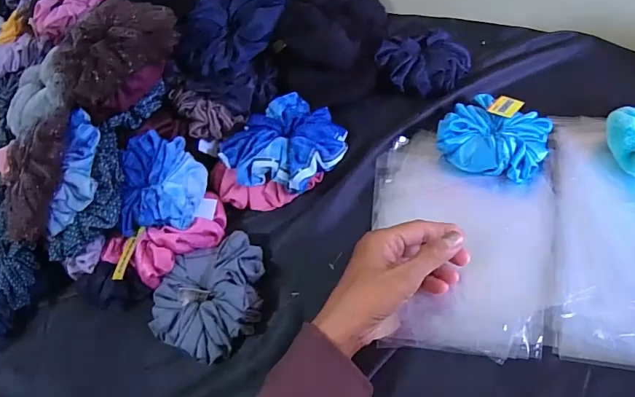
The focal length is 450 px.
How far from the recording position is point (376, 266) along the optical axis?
34.1 centimetres

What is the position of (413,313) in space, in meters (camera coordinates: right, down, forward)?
(0.086, 0.103, 0.388)

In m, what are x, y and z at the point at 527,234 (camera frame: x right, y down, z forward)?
(0.208, 0.031, 0.413)

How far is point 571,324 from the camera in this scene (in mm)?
342

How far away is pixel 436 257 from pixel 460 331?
0.08 meters

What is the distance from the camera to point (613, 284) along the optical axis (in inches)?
13.74

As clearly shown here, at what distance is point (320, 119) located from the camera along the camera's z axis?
51.5cm

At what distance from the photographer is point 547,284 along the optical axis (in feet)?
1.21

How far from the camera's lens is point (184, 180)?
46.9 centimetres

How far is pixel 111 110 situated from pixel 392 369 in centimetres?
40.5

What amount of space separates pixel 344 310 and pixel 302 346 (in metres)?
0.04

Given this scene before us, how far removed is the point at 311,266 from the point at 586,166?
1.078 feet

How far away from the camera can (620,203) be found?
408mm

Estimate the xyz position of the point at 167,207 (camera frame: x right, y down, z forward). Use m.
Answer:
(-0.155, 0.003, 0.445)

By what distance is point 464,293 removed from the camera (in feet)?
1.27

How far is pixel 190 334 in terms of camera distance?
0.41 meters

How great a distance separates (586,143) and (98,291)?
0.59 m
